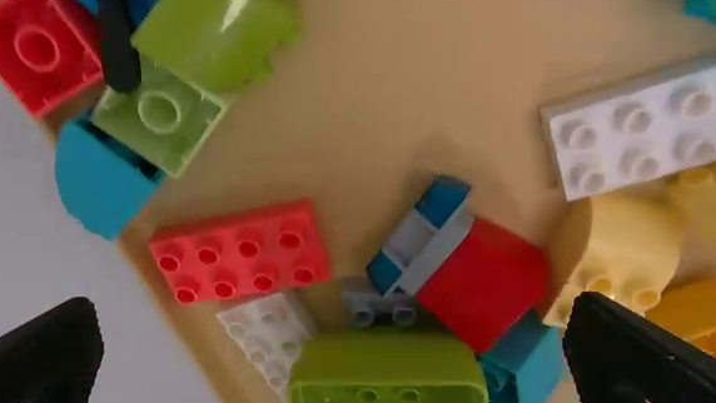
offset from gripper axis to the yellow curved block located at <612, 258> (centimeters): right by 9, then down by 3
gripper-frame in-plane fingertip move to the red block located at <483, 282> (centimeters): right by 5, then down by 4
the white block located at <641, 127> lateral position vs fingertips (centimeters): right by 10
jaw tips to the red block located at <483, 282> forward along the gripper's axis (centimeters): 6
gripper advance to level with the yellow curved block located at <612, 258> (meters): 0.06
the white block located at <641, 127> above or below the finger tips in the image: above
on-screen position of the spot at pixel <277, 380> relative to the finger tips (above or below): below
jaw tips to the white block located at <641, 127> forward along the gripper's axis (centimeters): 7
